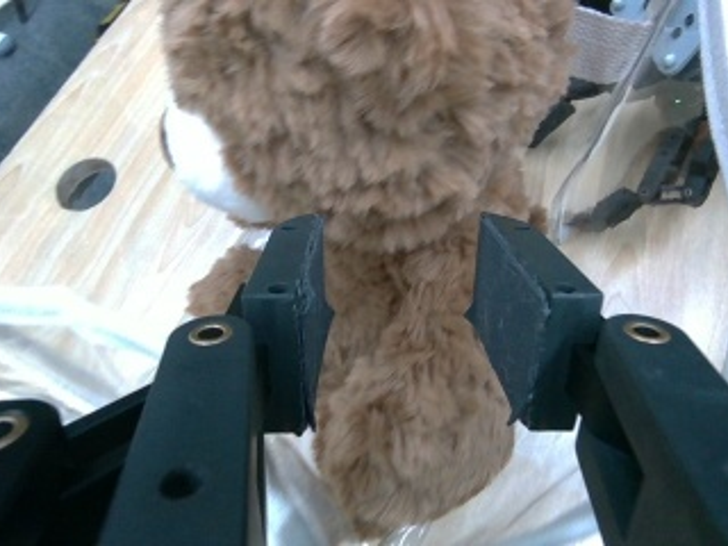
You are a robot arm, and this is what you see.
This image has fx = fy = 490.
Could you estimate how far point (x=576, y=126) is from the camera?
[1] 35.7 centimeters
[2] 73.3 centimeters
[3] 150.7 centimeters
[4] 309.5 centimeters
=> 1
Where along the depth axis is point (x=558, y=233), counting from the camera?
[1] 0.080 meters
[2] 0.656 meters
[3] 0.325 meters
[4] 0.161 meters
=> 3
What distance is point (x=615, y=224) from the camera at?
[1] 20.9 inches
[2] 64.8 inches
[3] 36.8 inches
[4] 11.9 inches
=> 4
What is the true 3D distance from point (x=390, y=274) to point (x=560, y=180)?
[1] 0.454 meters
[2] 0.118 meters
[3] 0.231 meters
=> 3
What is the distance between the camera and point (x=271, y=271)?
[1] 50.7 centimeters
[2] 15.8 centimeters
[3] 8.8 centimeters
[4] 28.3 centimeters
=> 3
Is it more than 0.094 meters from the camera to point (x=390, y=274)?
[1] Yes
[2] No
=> 1
